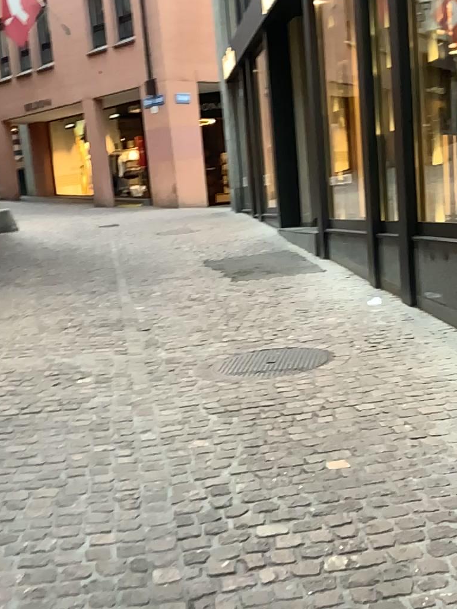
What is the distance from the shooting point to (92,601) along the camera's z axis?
280 centimetres

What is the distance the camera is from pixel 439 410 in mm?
4237

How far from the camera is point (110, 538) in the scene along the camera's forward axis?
323 cm

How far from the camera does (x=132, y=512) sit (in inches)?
136

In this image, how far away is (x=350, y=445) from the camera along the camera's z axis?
3900 millimetres

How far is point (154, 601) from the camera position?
2.78 meters

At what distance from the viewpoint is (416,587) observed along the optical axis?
2.64 m
